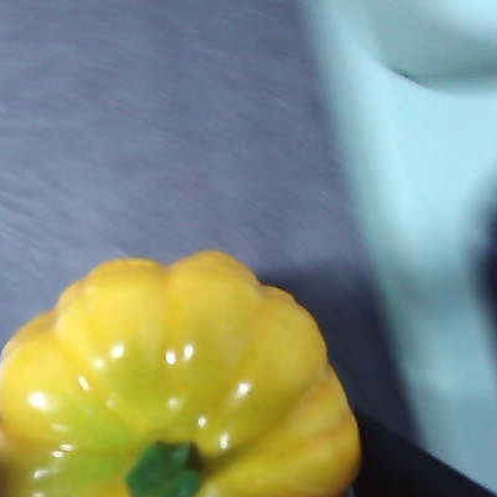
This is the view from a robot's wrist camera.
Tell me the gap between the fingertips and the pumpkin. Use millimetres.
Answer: 32 mm
